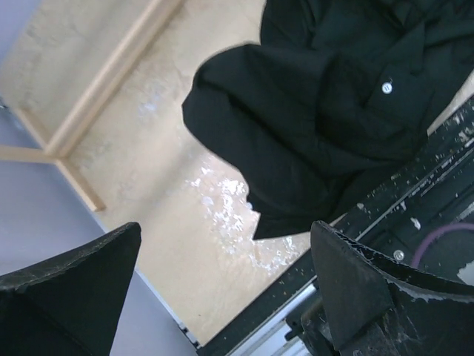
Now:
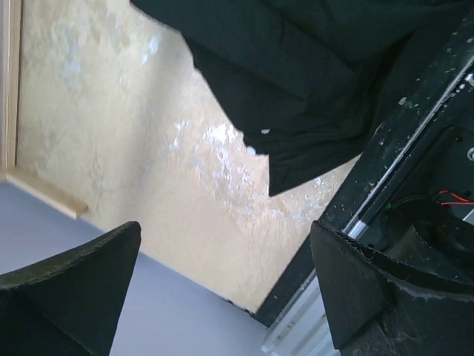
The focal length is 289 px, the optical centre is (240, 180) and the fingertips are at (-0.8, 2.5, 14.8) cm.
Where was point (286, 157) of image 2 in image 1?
[272, 218]
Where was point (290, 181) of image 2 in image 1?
[271, 234]
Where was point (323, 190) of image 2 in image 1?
[291, 252]
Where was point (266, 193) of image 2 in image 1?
[249, 240]
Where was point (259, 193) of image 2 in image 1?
[244, 238]
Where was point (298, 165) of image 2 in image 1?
[279, 226]
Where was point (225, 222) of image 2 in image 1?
[210, 254]
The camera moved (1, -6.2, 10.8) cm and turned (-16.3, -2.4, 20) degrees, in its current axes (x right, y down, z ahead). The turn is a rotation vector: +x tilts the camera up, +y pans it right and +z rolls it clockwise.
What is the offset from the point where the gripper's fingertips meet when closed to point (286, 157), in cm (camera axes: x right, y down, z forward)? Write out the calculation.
Match in image 1: (272, 218)
Lens distortion: small
With the camera's turn undone = (272, 218) rotated by (16.3, 2.4, -20) degrees = (281, 121)
Parallax in y = 121 − 157 = -36 px
Pixels from centre = 121 − 180 = -59 px
Depth = (focal length × move down − pixels from centre × move ahead) / parallax = (289 × (-6.2) − (-59) × 10.8) / (-36) = (-1791.8 − (-637.2)) / (-36) = -1154.6 / (-36) = 32.1 cm
Right of the camera = (x − centre x) × depth / focal length = (286 − 240) × 32.1 / 289 = 5.1 cm
Down from the camera = (y − centre y) × depth / focal length = (157 − 180) × 32.1 / 289 = -2.6 cm
From the fingertips = (right, down, depth) − fingertips = (5.1, -2.6, 32.1) − (-0.8, 2.5, 14.8) = (5.9, -5.1, 17.3) cm
Is that point where the fingertips would close? no
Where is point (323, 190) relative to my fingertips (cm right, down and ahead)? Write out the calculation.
Match in image 1: (291, 252)
Lens distortion: small
With the camera's turn undone = (291, 252) rotated by (16.3, 2.4, -20) degrees = (309, 147)
Parallax in y = 147 − 190 = -43 px
Pixels from centre = 147 − 180 = -33 px
Depth = (focal length × move down − pixels from centre × move ahead) / parallax = (289 × (-6.2) − (-33) × 10.8) / (-43) = (-1791.8 − (-356.4)) / (-43) = -1435.4 / (-43) = 33.4 cm
Right of the camera = (x − centre x) × depth / focal length = (323 − 240) × 33.4 / 289 = 9.6 cm
Down from the camera = (y − centre y) × depth / focal length = (190 − 180) × 33.4 / 289 = 1.2 cm
From the fingertips = (right, down, depth) − fingertips = (9.6, 1.2, 33.4) − (-0.8, 2.5, 14.8) = (10.4, -1.3, 18.6) cm
Is that point where the fingertips would close? no
